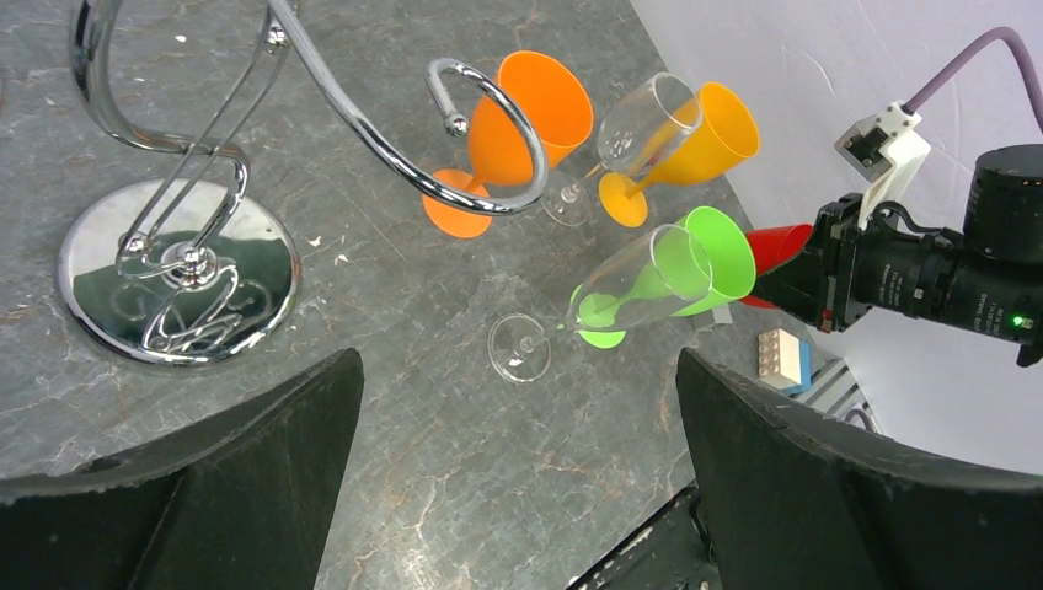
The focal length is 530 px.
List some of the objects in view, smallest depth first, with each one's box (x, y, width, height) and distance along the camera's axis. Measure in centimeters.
1. chrome metal rack: [57, 0, 492, 366], 35.2 cm
2. clear wine glass: [540, 73, 161, 153], 45.3 cm
3. yellow plastic goblet: [599, 82, 161, 145], 55.9 cm

